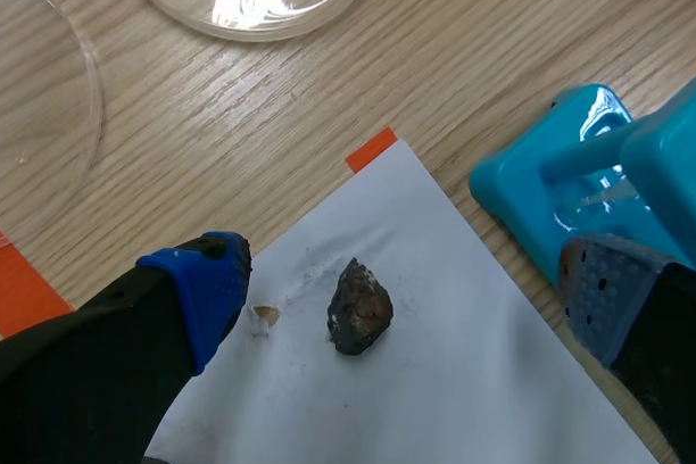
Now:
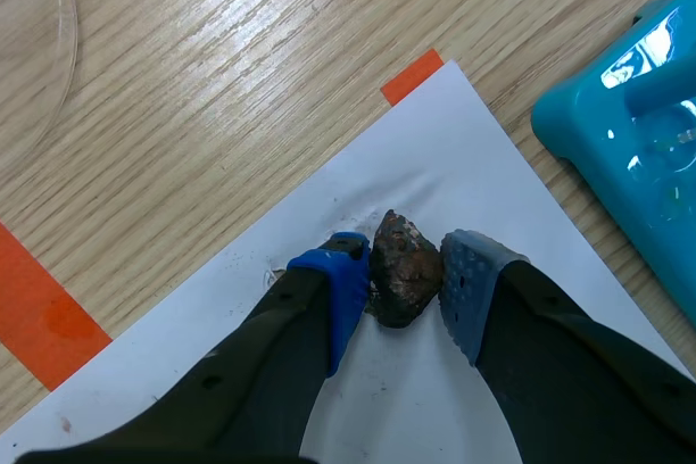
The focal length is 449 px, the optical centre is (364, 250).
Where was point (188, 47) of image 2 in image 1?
[190, 125]
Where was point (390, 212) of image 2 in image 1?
[354, 260]
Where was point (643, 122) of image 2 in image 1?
[555, 188]
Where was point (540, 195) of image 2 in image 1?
[475, 246]
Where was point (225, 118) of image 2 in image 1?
[219, 183]
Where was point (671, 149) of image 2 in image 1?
[578, 210]
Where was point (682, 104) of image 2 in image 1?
[587, 175]
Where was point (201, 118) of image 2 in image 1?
[199, 183]
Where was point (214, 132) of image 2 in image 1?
[209, 194]
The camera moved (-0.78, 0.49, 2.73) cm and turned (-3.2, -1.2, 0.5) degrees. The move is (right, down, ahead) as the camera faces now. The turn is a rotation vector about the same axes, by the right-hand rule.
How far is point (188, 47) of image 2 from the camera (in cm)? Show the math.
In image 1: (190, 125)
Lens distortion: small
Corrected for the turn = (190, 125) rotated by (3.2, 1.2, -0.5) degrees = (197, 100)
Parallax in y = 100 − 47 = 53 px
Pixels from centre = 100 − 250 = -150 px
Depth = (focal length × move down − pixels from centre × move ahead) / parallax = (449 × 0.49 − (-150) × 2.73) / 53 = (220.01 − (-409.5)) / 53 = 629.51 / 53 = 11.9 cm
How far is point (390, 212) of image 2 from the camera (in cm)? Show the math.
In image 1: (354, 260)
Lens distortion: small
Corrected for the turn = (354, 260) rotated by (3.2, 1.2, -0.5) degrees = (363, 235)
Parallax in x = 363 − 390 = -27 px
Pixels from centre = 363 − 364 = -1 px
Depth = (focal length × move right − pixels from centre × move ahead) / parallax = (449 × (-0.78) − (-1) × 2.73) / (-27) = (-350.22 − (-2.73)) / (-27) = -347.49 / (-27) = 12.9 cm
